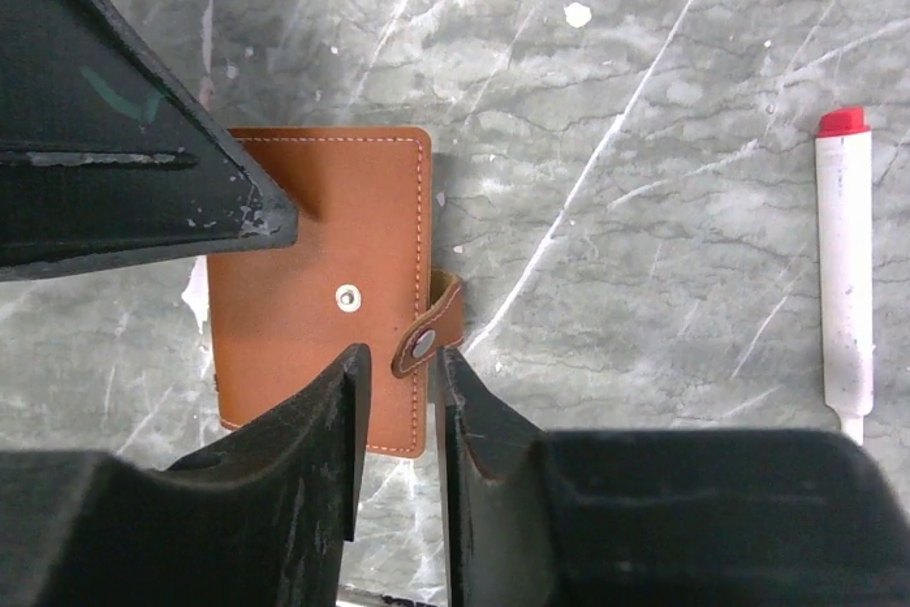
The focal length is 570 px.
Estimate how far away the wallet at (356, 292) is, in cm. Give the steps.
Real span ≈ 8.6 cm
Endpoints: (210, 292), (461, 292)
Apparent span = 461 − 210 = 251 px
Distance = focal length × real span / apparent span = 570 × 8.6 / 251 = 19.5 cm
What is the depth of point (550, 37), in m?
0.171
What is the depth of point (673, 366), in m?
0.191
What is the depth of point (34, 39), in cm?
11.2
